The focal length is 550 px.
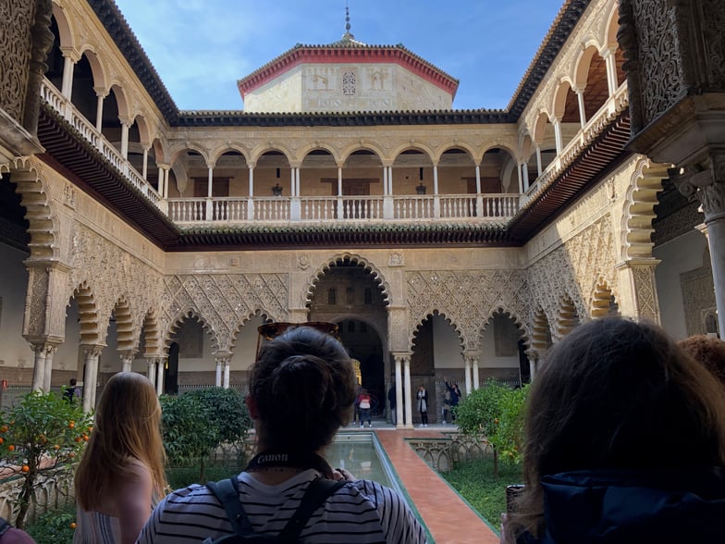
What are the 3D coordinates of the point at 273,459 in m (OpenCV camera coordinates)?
(-0.18, 0.37, 1.10)

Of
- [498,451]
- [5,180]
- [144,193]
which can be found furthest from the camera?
[144,193]

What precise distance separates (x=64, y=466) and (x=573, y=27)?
33.9 ft

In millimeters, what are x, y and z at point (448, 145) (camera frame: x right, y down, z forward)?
(2155, -3180, 13974)

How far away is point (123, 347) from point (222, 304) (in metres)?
2.41

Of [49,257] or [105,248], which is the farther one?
[105,248]

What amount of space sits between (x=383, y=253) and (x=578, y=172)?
532 centimetres

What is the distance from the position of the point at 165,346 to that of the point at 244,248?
3.05 metres

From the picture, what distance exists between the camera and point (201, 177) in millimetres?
15621

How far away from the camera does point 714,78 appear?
2930 millimetres

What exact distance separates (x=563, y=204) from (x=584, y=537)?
35.7 feet

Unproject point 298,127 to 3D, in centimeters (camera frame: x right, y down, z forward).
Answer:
(-161, -363, 1393)

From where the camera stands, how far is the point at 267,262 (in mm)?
13494

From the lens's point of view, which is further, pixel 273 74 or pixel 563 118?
pixel 273 74

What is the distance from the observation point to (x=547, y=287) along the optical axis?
12028 millimetres

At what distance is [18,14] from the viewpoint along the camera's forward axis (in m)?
3.10

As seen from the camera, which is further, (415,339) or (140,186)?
(415,339)

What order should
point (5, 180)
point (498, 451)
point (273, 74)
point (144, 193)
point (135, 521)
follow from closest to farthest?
point (135, 521)
point (498, 451)
point (5, 180)
point (144, 193)
point (273, 74)

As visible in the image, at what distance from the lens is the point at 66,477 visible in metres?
6.12

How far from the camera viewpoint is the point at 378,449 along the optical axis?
9922 mm

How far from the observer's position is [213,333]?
13.3 meters

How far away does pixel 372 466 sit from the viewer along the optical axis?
8.86 meters

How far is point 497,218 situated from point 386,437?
5.77 m
